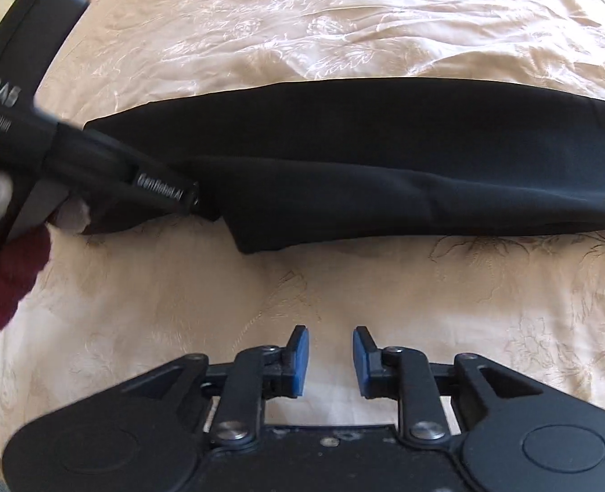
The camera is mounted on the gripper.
**depth from camera for pixel column 88, row 328
I need it in centimeters.**
roughly 23.3 centimetres

**Out of pixel column 464, row 445 and the embroidered cream bedspread @ column 411, row 23, which is closer in? Don't guess: give 'not visible' if it isn't shown.**
pixel column 464, row 445

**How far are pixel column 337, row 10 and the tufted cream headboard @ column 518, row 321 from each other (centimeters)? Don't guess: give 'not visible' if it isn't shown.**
not visible

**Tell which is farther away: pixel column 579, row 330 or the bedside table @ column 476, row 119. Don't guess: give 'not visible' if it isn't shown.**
not visible

**pants visible?**
yep

